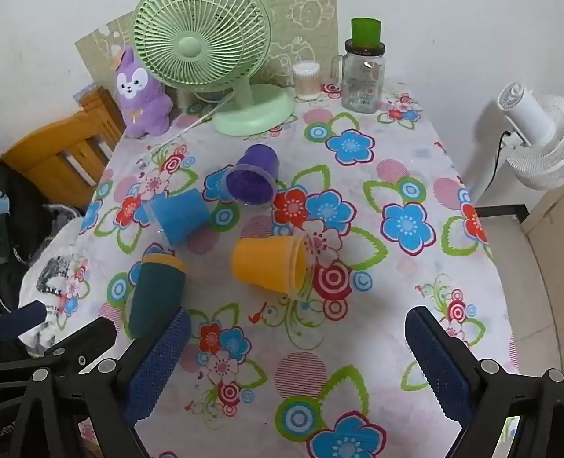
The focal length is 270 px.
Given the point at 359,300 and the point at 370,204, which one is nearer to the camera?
the point at 359,300

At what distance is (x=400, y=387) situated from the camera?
24.8cm

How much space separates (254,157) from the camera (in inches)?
14.79

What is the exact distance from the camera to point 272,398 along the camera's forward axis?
0.871 ft

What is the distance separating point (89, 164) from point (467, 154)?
1.25 metres

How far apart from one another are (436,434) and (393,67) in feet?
2.33

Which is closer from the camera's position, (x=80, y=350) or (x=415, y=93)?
(x=80, y=350)

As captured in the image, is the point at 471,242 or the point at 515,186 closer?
the point at 471,242

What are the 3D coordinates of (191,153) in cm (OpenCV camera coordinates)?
(-17.9, -14.9, 50.1)

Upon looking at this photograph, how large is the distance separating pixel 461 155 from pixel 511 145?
0.26 m

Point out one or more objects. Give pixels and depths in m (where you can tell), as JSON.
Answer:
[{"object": "purple cup", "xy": [253, 176]}, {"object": "blue cup", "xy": [181, 215], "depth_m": 0.355}, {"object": "orange cup", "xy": [268, 261], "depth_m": 0.287}]

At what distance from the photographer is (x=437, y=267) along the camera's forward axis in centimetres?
31.4

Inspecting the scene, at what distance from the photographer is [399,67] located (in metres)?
0.53

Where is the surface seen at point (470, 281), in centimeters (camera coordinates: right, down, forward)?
(25.2, 7.0, 29.4)

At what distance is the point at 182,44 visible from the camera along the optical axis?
0.30 meters

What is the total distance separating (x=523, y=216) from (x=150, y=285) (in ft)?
5.32

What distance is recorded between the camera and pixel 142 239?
0.41m

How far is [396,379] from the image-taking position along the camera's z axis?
0.834 ft
